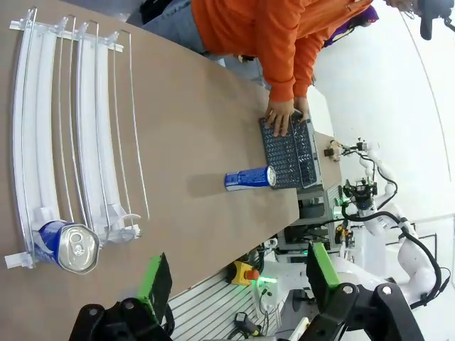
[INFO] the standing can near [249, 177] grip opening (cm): 4.8
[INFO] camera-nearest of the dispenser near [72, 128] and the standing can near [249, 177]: dispenser
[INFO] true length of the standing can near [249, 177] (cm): 14.5
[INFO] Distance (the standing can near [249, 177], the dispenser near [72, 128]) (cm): 43.5
